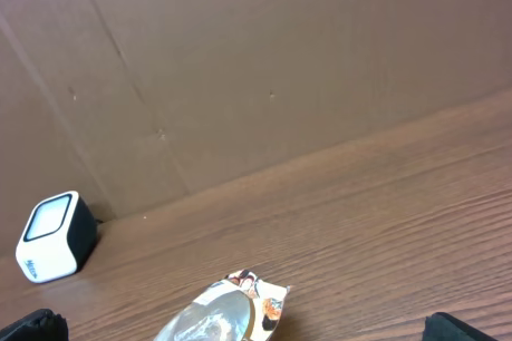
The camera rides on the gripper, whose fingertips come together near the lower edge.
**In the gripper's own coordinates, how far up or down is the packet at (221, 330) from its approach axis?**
Go 0.133 meters down.

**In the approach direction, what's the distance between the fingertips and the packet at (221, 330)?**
0.133 meters more.

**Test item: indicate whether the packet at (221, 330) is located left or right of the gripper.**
From what I can see, left.

